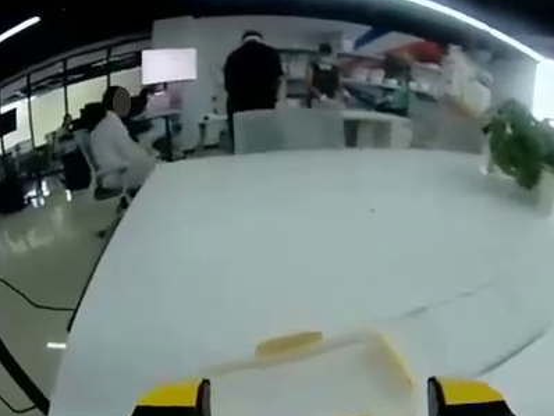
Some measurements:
Q: The point at (376, 231) vs the point at (304, 361), which is nearer the lens? Return JSON.
A: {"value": "point at (304, 361)"}
Q: Estimate the depth separation of the point at (125, 52) relative to the point at (421, 370). In feet, please. Return JSON.
A: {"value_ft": 12.7}
Q: Which is further into the scene, the point at (91, 137) or the point at (164, 80)? Return JSON.
A: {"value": "point at (164, 80)"}
Q: How far is the point at (376, 231) to the point at (125, 52)? In feet, please. Return JSON.
A: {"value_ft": 17.6}
Q: Where along the depth axis is the point at (98, 240), counting from the camera? In feet, please. Return JSON.
A: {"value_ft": 7.6}
Q: What is the Euclidean distance between the point at (164, 80) and the point at (98, 240)? In feet, please. Return JSON.
A: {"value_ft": 5.1}
